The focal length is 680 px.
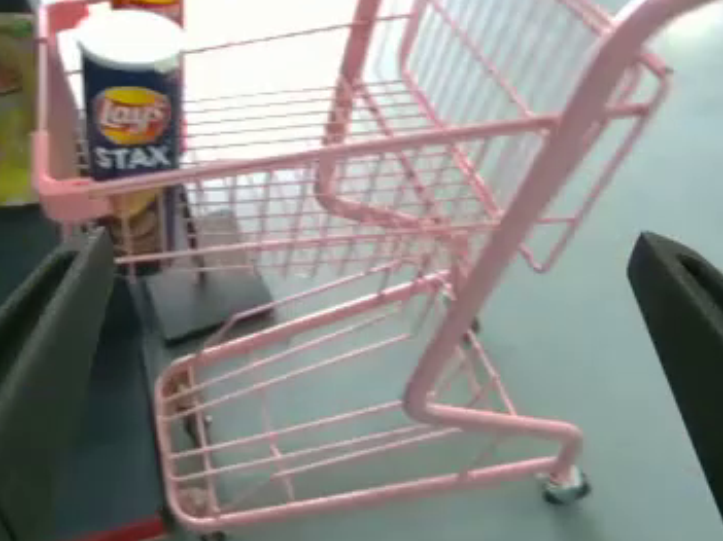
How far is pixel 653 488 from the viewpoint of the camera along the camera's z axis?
1152 mm

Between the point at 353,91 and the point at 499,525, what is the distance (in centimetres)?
71.4

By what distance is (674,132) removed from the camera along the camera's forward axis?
5.885ft

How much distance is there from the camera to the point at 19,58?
686 millimetres

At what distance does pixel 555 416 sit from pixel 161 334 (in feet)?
2.388

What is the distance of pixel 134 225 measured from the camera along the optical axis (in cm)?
50.9

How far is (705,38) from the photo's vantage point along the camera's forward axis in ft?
6.919

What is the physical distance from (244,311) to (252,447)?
286 millimetres

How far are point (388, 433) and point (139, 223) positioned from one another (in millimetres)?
751

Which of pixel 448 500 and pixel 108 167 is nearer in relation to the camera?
pixel 108 167

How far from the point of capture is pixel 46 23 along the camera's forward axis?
2.030 ft

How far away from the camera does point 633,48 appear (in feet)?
1.459

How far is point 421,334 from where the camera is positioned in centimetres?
129.8

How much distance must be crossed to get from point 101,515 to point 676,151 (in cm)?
155.1

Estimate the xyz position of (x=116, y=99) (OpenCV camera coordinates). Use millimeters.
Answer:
(-160, -111, 431)

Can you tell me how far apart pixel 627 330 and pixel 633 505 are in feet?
1.198

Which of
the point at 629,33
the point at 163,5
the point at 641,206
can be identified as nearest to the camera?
the point at 629,33

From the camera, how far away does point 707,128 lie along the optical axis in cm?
181.6

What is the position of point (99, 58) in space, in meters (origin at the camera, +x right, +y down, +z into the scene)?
(-0.163, -0.132, 0.412)

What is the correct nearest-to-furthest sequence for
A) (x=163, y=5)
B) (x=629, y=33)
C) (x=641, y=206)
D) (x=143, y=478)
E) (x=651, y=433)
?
(x=629, y=33) < (x=163, y=5) < (x=143, y=478) < (x=651, y=433) < (x=641, y=206)

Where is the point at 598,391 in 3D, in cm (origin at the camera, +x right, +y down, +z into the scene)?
(43.1, 22.4, 127.0)

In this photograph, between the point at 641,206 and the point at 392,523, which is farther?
the point at 641,206
